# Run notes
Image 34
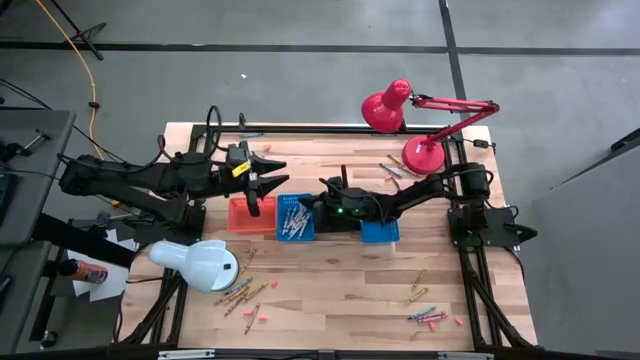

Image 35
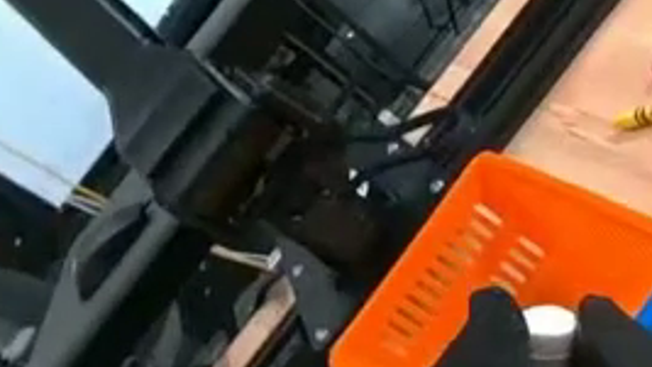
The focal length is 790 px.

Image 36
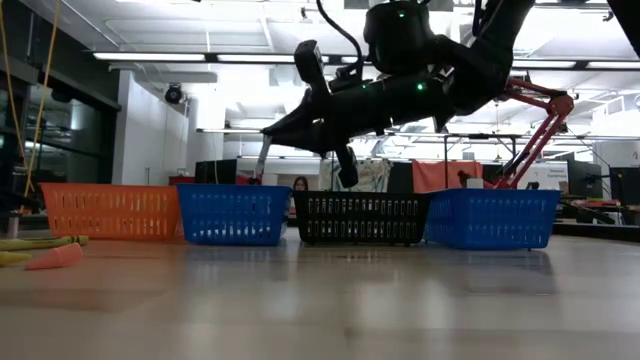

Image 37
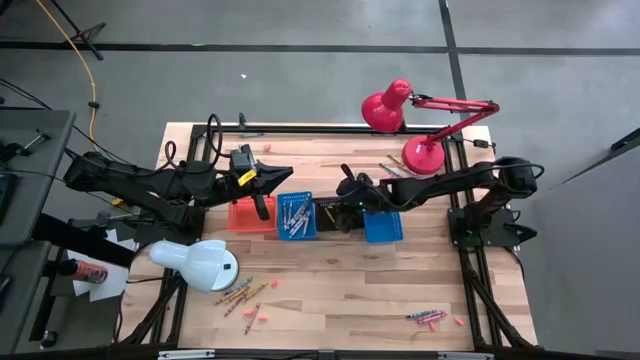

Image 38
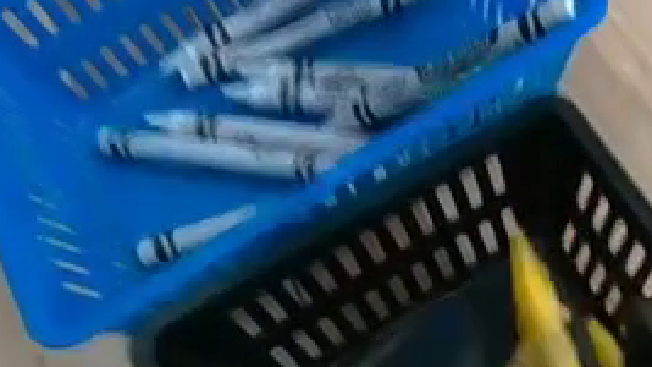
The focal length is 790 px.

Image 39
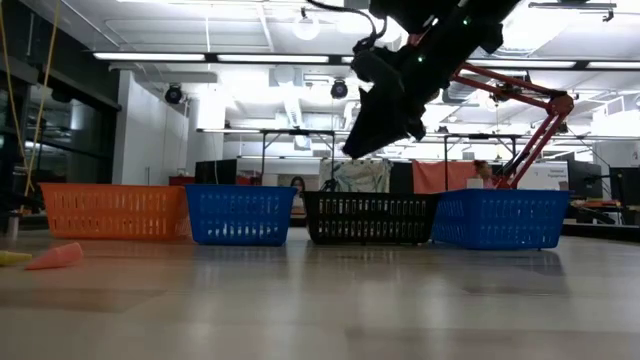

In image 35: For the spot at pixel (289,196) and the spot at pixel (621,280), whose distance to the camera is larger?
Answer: the spot at pixel (289,196)
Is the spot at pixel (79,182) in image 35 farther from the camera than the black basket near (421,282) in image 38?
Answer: yes
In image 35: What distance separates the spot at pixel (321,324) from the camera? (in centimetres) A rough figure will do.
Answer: 46 cm
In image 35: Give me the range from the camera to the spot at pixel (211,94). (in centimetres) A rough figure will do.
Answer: 42 cm
